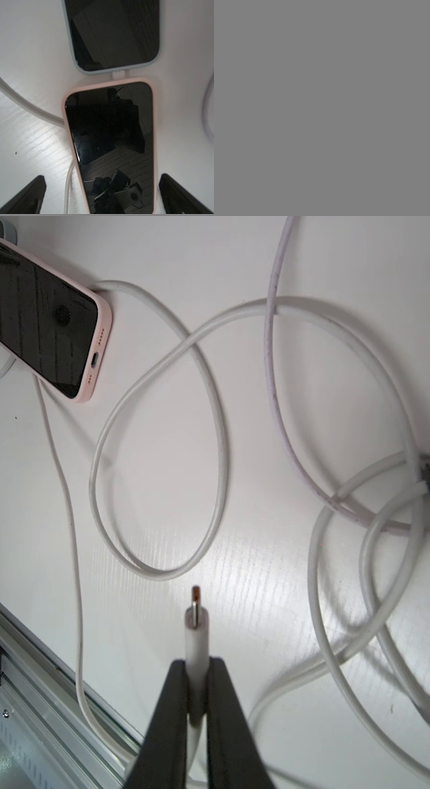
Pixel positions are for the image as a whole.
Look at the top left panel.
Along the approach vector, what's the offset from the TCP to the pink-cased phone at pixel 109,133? approx. 2.8 centimetres
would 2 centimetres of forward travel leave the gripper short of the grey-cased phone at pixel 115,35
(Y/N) Y
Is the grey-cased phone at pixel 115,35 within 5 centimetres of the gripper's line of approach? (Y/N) N
